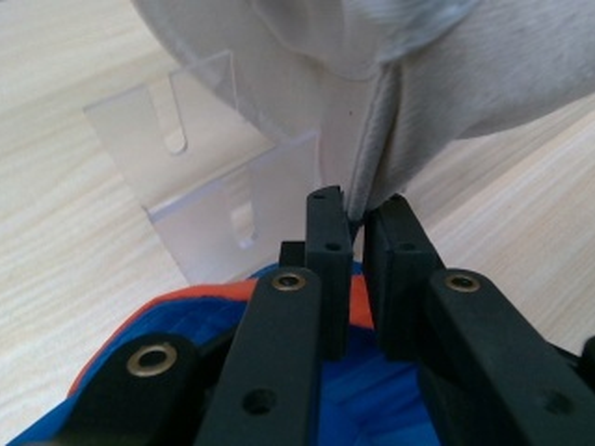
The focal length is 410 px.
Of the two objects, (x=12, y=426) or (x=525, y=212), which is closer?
(x=12, y=426)

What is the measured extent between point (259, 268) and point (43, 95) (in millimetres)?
201

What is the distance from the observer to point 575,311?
0.172 meters

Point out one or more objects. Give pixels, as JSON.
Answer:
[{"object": "clear plastic stand", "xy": [203, 168]}]

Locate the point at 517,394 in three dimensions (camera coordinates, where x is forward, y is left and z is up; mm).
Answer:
(49, -28, -22)

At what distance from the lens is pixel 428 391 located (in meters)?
0.079

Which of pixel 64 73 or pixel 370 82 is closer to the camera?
pixel 370 82

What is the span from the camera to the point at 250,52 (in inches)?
7.01

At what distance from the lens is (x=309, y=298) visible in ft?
0.236

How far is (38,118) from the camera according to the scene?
0.264 meters

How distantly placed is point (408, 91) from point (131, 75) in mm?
253

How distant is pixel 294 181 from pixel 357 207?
0.061m

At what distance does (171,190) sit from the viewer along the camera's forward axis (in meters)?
0.217

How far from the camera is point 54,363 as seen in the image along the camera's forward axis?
0.174 m

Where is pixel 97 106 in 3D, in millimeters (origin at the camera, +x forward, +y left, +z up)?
(165, 79, 46)

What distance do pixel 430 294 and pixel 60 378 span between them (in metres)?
0.162

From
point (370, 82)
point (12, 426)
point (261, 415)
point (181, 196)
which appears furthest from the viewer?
point (181, 196)

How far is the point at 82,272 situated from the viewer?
19.8 cm
